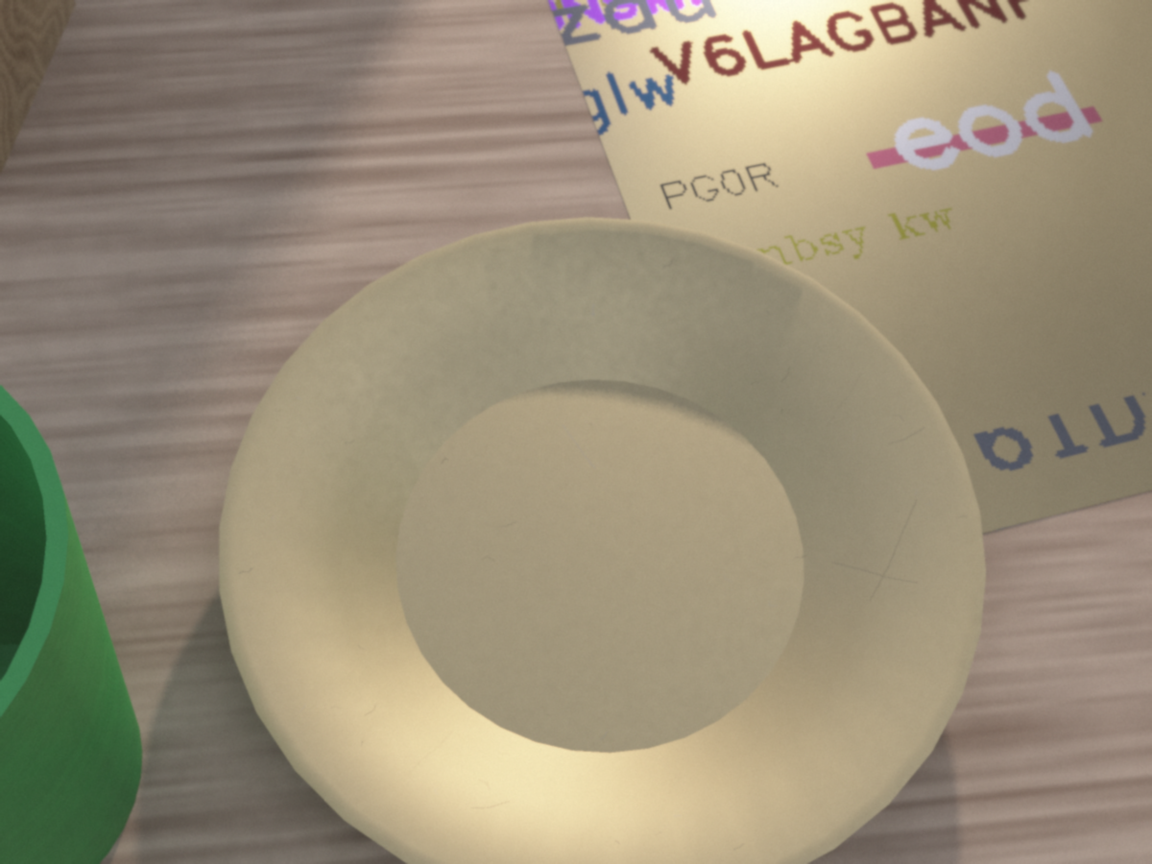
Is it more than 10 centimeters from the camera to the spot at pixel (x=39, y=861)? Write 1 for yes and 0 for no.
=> 1
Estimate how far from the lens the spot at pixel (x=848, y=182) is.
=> 35.8 centimeters
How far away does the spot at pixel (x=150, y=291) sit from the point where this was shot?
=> 33.7 centimeters
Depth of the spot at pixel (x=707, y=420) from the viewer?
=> 31.8 centimeters
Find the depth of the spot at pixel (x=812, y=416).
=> 31.2 centimeters
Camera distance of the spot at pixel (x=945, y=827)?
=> 27.8 centimeters
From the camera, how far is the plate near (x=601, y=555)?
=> 30.1 centimeters
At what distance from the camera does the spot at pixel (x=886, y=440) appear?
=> 30.3 centimeters
